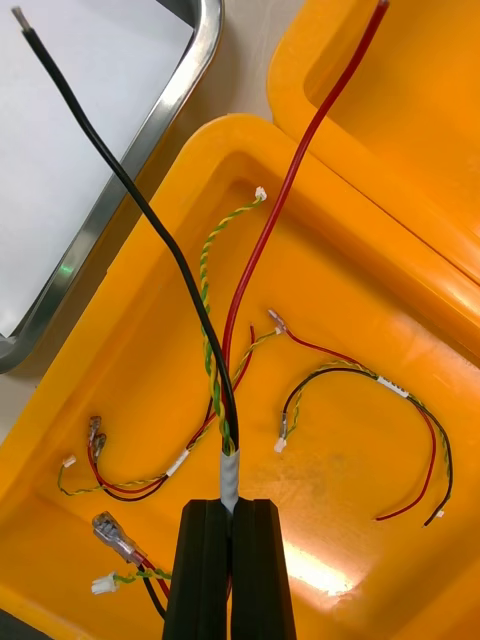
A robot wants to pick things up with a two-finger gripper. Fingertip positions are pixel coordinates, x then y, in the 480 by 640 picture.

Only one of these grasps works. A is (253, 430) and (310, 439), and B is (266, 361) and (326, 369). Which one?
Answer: A

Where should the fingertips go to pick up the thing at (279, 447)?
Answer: [[245, 446], [322, 415]]

